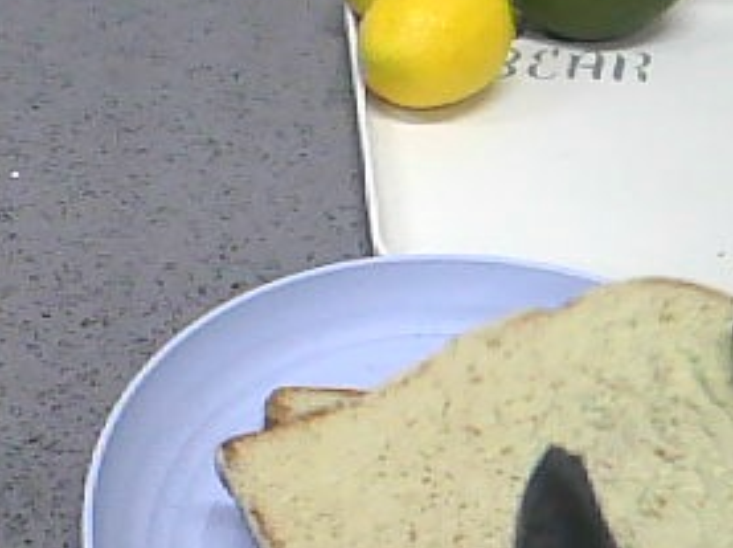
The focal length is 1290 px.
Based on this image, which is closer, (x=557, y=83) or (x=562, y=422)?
(x=562, y=422)

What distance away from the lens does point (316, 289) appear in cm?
41.6

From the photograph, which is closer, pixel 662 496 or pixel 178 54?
pixel 662 496

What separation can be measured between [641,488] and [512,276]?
12.6 cm

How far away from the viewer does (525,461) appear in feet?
1.06

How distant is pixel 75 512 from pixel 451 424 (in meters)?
0.12

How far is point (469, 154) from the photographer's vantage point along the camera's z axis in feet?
1.78

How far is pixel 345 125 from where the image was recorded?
0.56 meters

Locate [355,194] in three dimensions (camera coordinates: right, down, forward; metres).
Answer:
(-0.004, -0.031, 0.516)

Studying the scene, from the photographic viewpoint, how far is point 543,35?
0.64m

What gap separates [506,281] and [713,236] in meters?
0.12

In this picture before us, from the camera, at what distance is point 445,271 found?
42.9 cm

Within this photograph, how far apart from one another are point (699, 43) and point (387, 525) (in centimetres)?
40.1

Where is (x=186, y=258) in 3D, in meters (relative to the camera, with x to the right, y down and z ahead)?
(-0.066, -0.006, 0.473)

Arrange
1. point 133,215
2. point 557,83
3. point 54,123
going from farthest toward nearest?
point 557,83 > point 54,123 > point 133,215

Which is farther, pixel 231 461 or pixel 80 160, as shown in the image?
pixel 80 160

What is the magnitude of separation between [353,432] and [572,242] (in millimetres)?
193

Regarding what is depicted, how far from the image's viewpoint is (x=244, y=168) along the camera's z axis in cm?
52.5

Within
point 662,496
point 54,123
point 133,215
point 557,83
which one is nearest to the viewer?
point 662,496

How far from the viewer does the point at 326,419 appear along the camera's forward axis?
0.34 meters

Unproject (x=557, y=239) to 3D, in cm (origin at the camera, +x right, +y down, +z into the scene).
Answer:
(7.2, -1.3, 50.0)

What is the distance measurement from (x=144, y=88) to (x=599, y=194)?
20.2 cm

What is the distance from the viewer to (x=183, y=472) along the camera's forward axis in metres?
0.37
